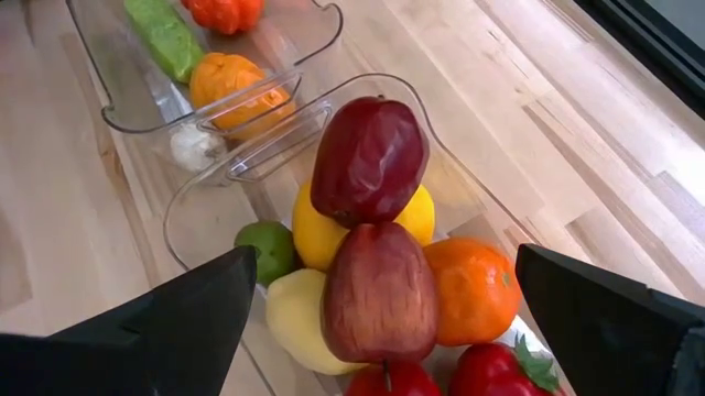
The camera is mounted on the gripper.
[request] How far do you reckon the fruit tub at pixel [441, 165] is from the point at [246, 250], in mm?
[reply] 249
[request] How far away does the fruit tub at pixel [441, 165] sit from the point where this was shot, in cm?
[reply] 32.3
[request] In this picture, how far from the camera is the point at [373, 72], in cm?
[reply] 36.1
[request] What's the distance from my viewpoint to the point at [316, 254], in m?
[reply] 0.242
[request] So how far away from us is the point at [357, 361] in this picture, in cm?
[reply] 17.5
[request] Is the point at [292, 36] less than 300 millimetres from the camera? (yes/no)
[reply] No
